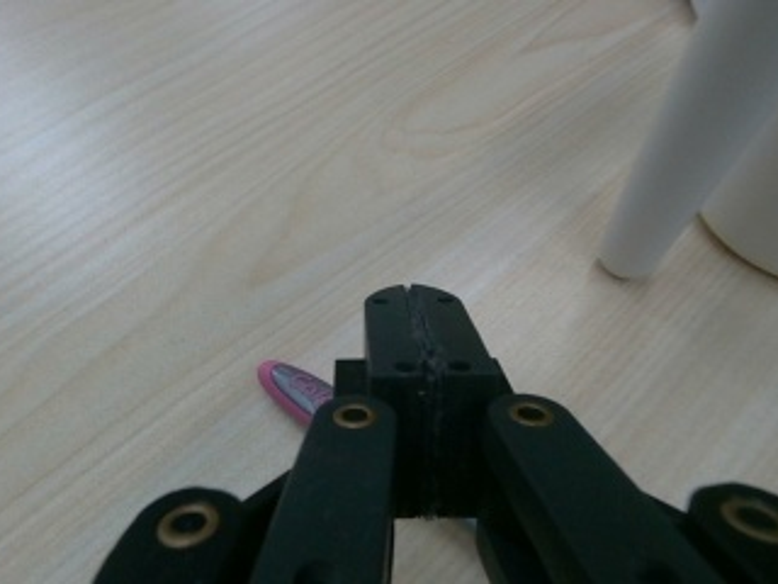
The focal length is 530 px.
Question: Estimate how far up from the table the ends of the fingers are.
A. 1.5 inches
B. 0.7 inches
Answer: A

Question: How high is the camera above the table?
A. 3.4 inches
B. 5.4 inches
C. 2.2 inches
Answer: B

